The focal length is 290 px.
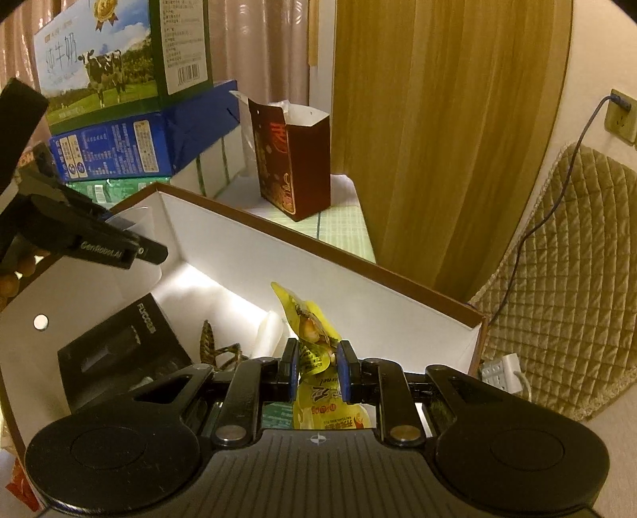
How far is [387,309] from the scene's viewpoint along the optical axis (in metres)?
0.197

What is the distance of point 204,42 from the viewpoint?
286 millimetres

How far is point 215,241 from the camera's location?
0.275m

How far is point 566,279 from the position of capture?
40.2 cm

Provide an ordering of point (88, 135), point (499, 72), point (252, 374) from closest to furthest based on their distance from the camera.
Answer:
1. point (252, 374)
2. point (88, 135)
3. point (499, 72)

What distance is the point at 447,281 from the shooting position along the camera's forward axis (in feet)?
2.452

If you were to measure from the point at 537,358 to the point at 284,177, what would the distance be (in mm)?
583

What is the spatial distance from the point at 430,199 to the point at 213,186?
16.50 inches

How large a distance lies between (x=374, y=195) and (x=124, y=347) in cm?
49.1

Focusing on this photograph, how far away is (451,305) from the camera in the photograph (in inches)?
6.53

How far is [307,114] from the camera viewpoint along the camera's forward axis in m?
0.348

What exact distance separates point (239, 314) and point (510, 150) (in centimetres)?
60.1

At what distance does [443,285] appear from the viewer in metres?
0.756

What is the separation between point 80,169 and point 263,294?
1.221ft

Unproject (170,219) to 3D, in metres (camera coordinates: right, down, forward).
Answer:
(-0.168, -0.058, 0.310)

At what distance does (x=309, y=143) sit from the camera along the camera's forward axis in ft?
1.144

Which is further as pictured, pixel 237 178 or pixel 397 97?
pixel 237 178

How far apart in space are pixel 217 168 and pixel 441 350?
0.418 metres

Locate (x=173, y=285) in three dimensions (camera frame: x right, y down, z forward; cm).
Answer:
(-17.1, 1.8, 32.6)

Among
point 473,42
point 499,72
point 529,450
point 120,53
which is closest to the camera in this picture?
point 529,450

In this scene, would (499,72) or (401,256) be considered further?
(401,256)

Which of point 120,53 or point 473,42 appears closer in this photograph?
point 120,53

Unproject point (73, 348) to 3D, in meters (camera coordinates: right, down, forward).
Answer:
(-0.232, 0.074, 0.205)
